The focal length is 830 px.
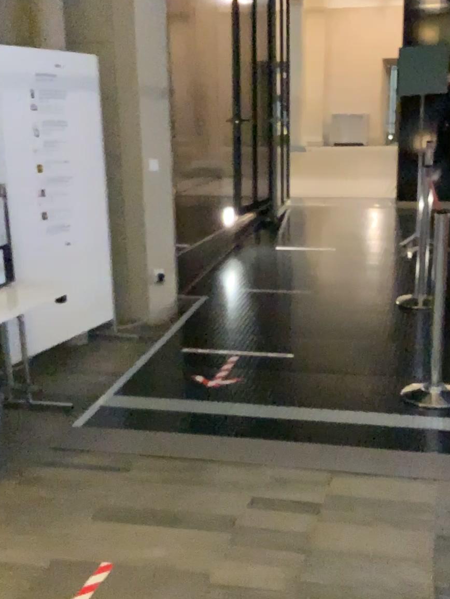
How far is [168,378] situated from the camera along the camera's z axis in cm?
487

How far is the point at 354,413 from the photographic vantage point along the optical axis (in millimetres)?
4261

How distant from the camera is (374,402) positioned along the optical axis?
4.53 metres

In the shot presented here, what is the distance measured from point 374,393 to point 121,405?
4.65 ft

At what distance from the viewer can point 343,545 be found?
3.04m

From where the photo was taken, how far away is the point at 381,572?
9.35 feet

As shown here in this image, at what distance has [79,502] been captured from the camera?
344 centimetres

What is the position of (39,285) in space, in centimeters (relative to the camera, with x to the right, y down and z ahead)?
(-100, -7, 456)

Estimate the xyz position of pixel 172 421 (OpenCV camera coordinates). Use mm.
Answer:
(-271, 629, 4278)

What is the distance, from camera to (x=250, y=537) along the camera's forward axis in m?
3.12

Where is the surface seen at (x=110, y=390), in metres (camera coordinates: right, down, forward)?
(-0.65, 0.51, 4.70)

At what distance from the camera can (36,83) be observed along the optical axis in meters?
4.85

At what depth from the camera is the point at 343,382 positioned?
4832 mm
